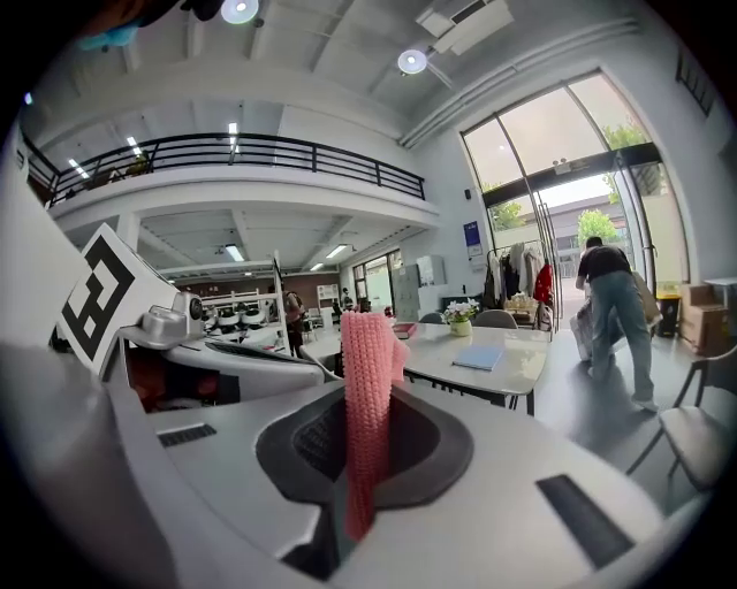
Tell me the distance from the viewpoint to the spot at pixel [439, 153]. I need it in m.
The spot at pixel [439, 153] sits about 3.384 m away.
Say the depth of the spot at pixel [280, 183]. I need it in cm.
It's about 202.2 cm away.
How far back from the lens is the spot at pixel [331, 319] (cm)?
The camera is 579.5 cm from the spot at pixel [331, 319].
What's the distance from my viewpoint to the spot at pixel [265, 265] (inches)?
Looks like 82.9 in.
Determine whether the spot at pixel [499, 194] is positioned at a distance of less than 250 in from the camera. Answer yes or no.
yes
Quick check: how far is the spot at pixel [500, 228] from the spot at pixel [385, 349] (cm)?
409.1 cm
